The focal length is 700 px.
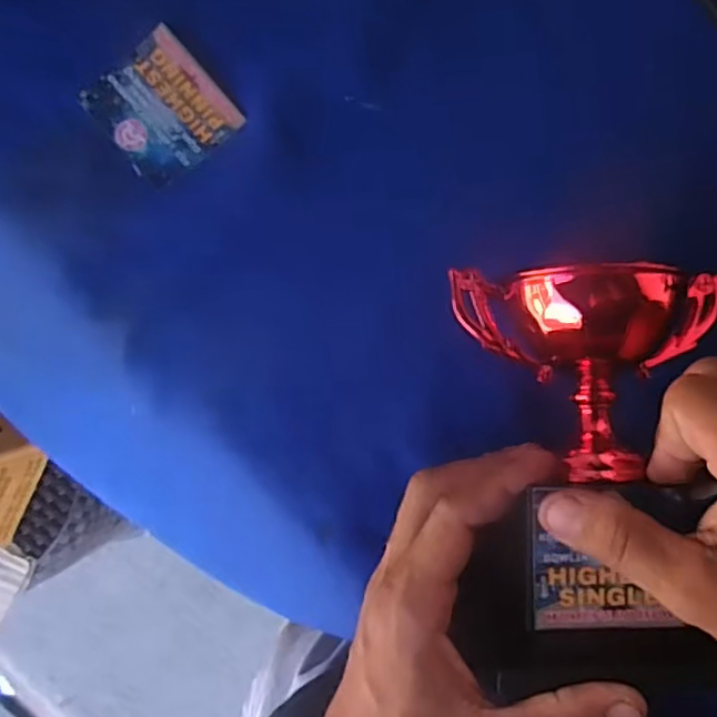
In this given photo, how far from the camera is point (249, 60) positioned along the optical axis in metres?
0.322

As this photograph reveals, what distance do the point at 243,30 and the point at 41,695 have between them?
1.331 meters

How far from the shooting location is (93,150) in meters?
0.329

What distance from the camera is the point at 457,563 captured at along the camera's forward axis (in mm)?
249

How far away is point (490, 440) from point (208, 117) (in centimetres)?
19.3

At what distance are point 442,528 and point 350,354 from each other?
4.03 inches

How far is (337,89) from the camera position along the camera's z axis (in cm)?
31.5

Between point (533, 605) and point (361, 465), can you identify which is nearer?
point (533, 605)

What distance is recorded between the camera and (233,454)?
13.05 inches

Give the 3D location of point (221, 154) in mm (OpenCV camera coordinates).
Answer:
(-58, -91, 328)

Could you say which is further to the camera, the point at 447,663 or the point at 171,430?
the point at 171,430

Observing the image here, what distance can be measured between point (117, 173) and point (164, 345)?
0.078 m

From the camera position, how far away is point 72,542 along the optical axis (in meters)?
0.726

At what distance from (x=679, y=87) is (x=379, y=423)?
21.3 centimetres

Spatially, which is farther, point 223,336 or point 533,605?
point 223,336

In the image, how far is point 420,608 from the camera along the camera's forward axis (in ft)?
0.796

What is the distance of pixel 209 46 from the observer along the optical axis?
0.325 meters

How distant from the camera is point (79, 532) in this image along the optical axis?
72.5 cm

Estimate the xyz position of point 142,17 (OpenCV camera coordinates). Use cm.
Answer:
(-9.1, -15.0, 32.8)

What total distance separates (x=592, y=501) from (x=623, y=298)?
81mm

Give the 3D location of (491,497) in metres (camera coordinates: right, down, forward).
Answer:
(0.050, 0.052, 0.252)
